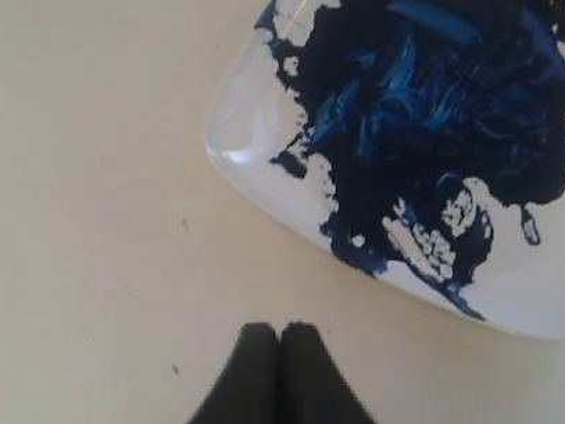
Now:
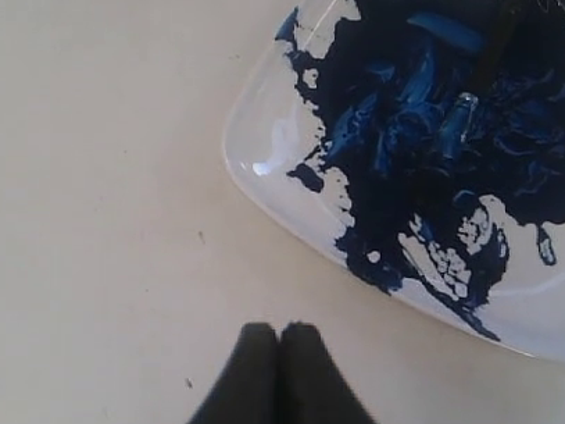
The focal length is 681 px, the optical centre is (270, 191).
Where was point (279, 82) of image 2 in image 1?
[260, 71]
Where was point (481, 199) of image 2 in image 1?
[464, 182]
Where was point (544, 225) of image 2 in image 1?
[528, 206]
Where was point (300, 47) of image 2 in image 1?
[280, 36]
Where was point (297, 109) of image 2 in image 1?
[278, 97]
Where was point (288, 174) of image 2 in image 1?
[270, 161]
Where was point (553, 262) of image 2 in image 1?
[537, 241]
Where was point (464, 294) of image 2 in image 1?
[449, 275]
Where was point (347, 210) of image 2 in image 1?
[331, 196]
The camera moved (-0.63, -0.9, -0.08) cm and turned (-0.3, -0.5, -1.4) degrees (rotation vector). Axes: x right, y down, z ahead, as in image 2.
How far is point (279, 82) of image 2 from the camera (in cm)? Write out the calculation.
Same point in image 1: (260, 71)
Lens distortion: small
Corrected for the turn = (260, 71) rotated by (0.3, 0.5, 1.4) degrees = (269, 67)
Parallax in y = 67 - 82 = -15 px
Pixels from centre = 67 - 191 = -124 px
Depth = (focal length * move down - pixels from centre * move ahead) / parallax = (681 * (-0.9) - (-124) * (-0.08)) / (-15) = (-612.9 - 9.92) / (-15) = -622.82 / (-15) = 41.5 cm
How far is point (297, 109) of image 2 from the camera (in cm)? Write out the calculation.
Same point in image 1: (278, 97)
Lens distortion: small
Corrected for the turn = (278, 97) rotated by (0.3, 0.5, 1.4) degrees = (286, 94)
Parallax in y = 94 - 109 = -15 px
Pixels from centre = 94 - 191 = -97 px
Depth = (focal length * move down - pixels from centre * move ahead) / parallax = (681 * (-0.9) - (-97) * (-0.08)) / (-15) = (-612.9 - 7.76) / (-15) = -620.66 / (-15) = 41.4 cm
